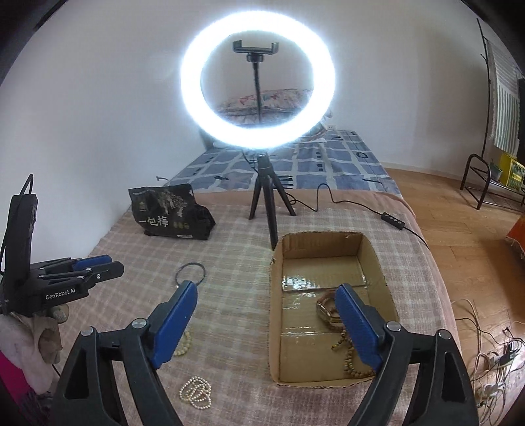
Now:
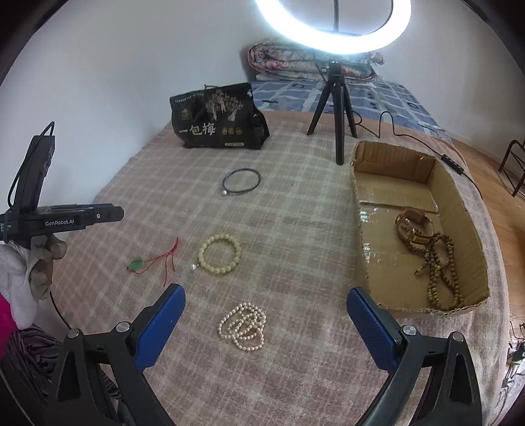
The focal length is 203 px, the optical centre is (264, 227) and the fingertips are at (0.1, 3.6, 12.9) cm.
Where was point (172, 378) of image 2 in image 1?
out of view
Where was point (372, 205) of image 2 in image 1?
[296, 292]
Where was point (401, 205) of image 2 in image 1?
[325, 287]
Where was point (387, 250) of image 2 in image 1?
[306, 332]
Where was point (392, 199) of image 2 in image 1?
[317, 282]
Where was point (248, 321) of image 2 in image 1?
[199, 389]
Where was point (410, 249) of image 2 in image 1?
[330, 327]
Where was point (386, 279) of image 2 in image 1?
[303, 357]
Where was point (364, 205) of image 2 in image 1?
[289, 293]
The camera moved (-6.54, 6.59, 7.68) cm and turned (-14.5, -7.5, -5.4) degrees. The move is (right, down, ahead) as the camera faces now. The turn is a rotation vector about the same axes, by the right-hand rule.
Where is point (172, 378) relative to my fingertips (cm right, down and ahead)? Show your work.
In image 1: out of view, so can't triangulate
Depth by eye ~ 16.6 cm
Right of the camera ~ -10.5 cm
Down from the camera ~ 17.3 cm
From the fingertips = (right, down, depth) - fingertips = (-10.5, 17.3, 16.6) - (0.1, 3.6, 12.9) = (-10.6, 13.7, 3.7) cm
Would the fingertips close on that exact spot? no
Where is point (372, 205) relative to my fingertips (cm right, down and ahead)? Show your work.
In image 1: (296, 292)
Lens distortion: too large to triangulate
Depth by eye ~ 26.9 cm
Right of the camera ~ 16.2 cm
Down from the camera ~ -3.4 cm
From the fingertips = (right, down, depth) - fingertips = (16.2, -3.4, 26.9) - (0.1, 3.6, 12.9) = (16.1, -7.0, 14.0) cm
Would the fingertips close on that exact spot? no
